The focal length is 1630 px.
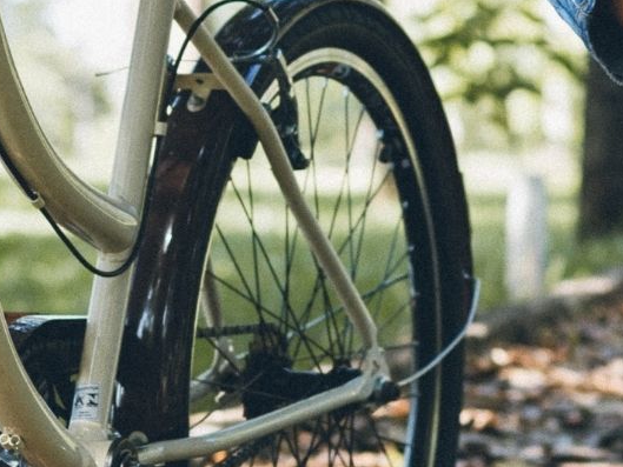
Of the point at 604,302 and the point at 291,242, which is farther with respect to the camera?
the point at 604,302

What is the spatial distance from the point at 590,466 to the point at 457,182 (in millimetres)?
1711

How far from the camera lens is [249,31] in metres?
2.36

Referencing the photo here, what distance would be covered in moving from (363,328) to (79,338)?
725mm

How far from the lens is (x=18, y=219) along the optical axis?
11.4 m

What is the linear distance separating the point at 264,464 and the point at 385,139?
0.98 m

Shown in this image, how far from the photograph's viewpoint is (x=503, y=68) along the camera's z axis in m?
7.87

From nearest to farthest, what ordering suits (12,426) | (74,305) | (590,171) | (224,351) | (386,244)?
1. (12,426)
2. (224,351)
3. (386,244)
4. (74,305)
5. (590,171)

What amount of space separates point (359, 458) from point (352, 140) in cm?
145

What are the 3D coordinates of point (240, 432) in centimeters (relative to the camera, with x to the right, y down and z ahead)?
(-10, 27, 223)

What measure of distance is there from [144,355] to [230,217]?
1.35m

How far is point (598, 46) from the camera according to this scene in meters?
1.80

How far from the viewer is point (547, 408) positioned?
510 cm

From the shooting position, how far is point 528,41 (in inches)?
297

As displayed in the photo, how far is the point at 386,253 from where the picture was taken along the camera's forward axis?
10.1 ft

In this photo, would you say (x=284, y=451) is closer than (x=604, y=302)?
Yes

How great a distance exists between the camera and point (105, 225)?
1.96 metres

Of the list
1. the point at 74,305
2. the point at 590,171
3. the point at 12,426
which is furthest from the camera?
the point at 590,171

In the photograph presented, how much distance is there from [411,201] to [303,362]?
399 mm

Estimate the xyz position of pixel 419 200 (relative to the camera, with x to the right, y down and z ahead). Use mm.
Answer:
(189, -58, 2837)

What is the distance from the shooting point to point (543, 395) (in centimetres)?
531

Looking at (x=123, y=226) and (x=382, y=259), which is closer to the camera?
(x=123, y=226)

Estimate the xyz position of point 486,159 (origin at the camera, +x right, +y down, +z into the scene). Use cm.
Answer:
(289, -122, 2670)
